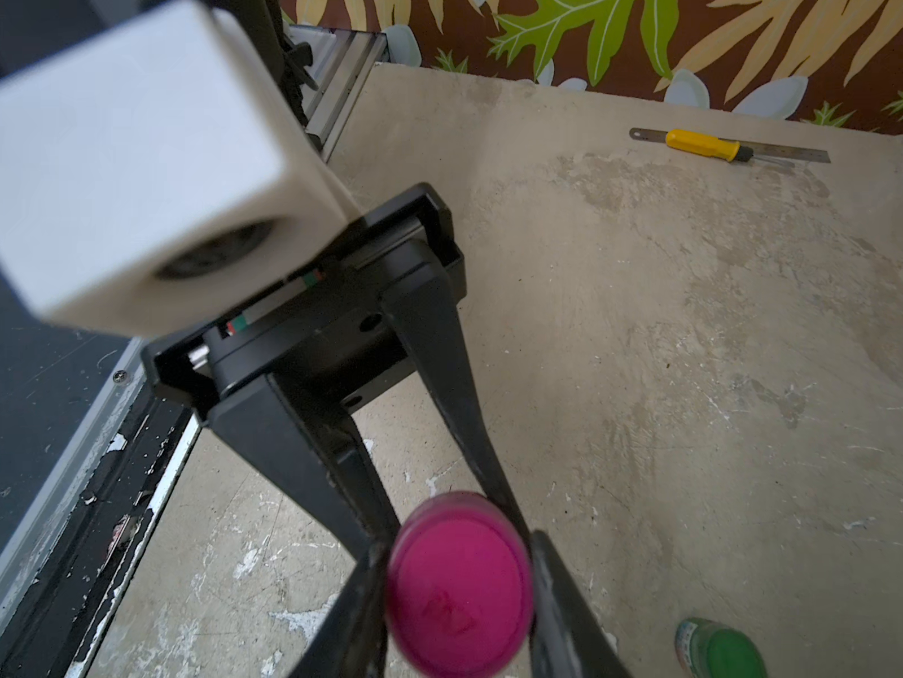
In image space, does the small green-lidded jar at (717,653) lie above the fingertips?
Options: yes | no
no

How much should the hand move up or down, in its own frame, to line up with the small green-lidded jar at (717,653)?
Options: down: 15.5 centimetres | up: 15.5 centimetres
down: 15.5 centimetres

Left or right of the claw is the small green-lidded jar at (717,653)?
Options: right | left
right

